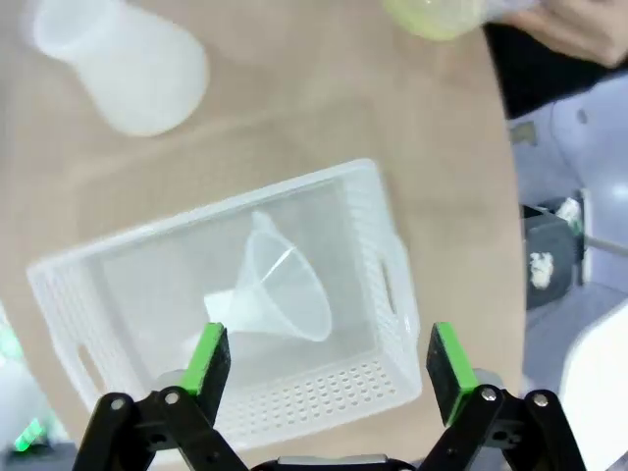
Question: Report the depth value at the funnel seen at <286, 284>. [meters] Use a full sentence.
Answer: The distance from the camera to the funnel seen at <286, 284> is 0.330 m.

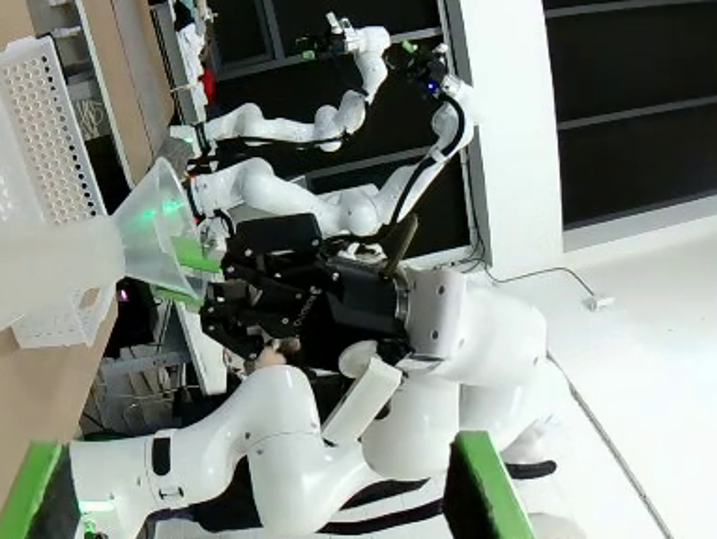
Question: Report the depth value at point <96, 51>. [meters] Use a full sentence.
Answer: The distance from the camera to point <96, 51> is 1.597 m.

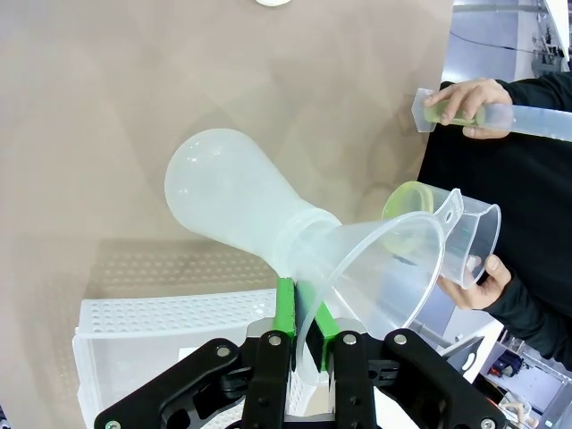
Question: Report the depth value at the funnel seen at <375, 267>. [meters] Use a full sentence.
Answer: The distance from the camera to the funnel seen at <375, 267> is 0.177 m.

